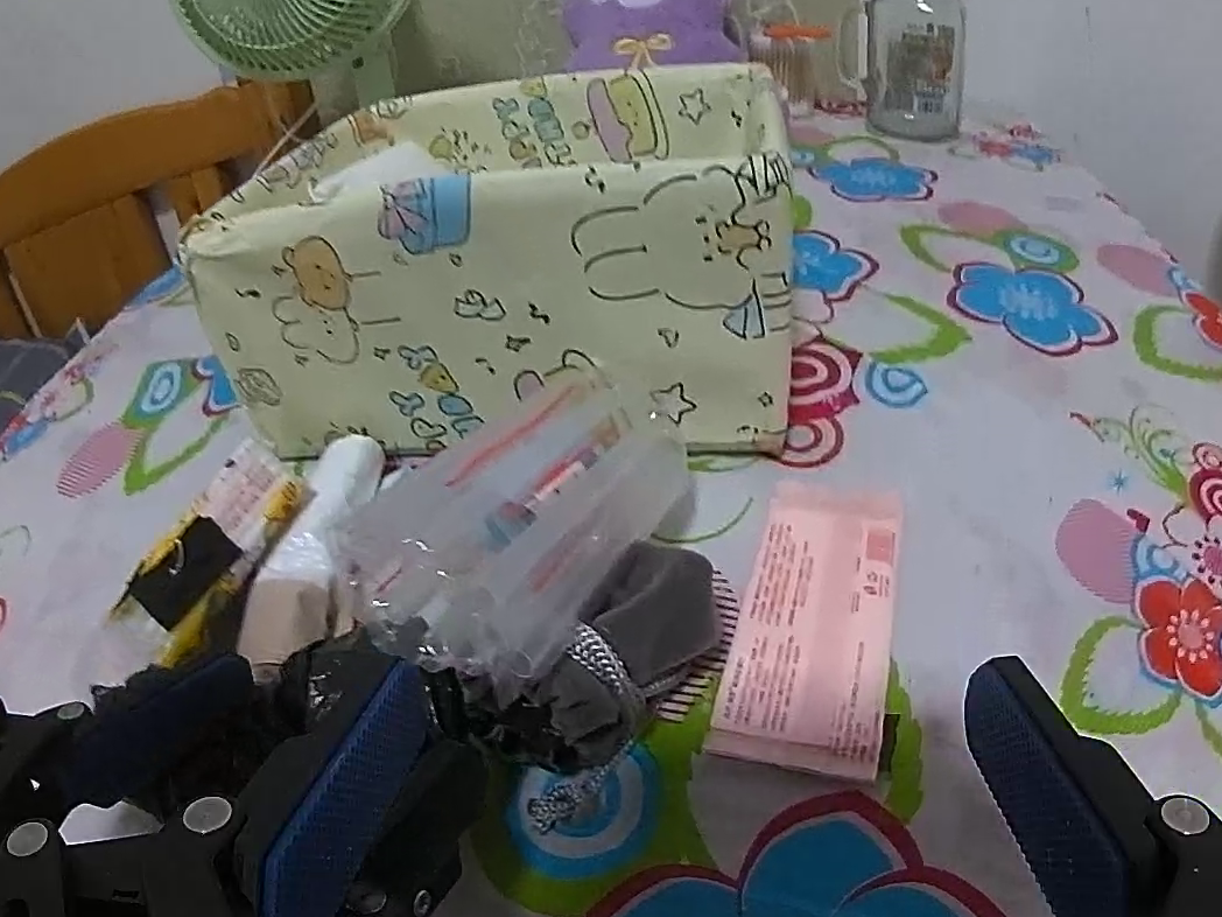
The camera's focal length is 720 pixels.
Should the pink packet seen at (806, 669) be slid right or left to be centred horizontally, assuming the camera doesn't move?
Answer:
left
Robot gripper fingers open to 90 millimetres: is the pink packet seen at (806, 669) too wide to fit between them? Write 1 for yes and 0 for no.
Answer:
0
